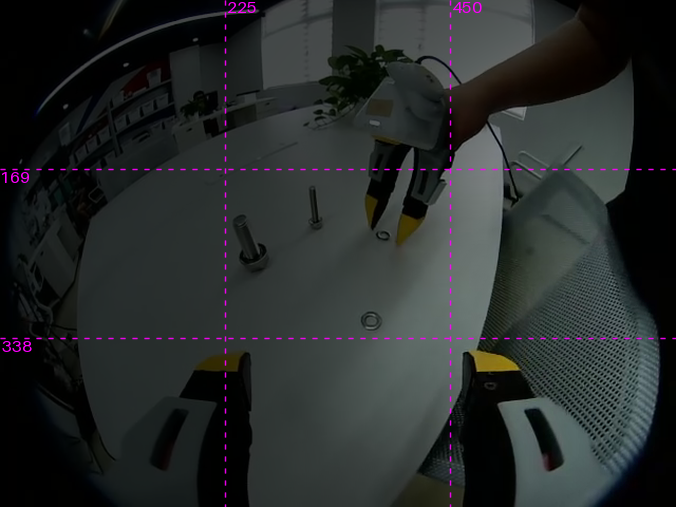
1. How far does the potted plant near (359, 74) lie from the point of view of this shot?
about 26.3 inches
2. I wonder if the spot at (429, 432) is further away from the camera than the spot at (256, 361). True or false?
false
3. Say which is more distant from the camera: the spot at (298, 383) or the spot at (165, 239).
the spot at (165, 239)
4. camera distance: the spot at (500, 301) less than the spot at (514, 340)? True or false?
false
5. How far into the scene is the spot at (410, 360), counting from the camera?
about 7.1 inches
